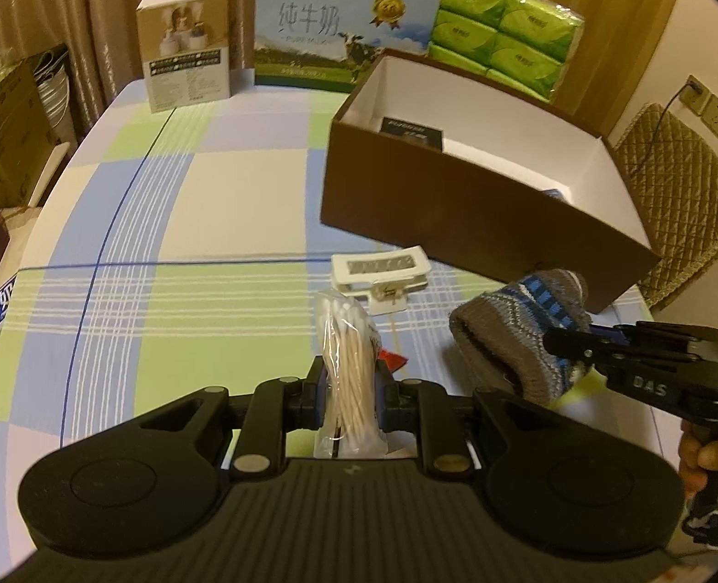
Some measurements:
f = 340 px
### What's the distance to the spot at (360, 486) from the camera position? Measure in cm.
5.4

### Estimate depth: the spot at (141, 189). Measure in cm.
32.7

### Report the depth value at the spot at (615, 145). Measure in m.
0.693

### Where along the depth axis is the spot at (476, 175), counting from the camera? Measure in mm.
243

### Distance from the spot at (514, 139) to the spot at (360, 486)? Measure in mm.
510

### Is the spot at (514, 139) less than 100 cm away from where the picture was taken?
yes

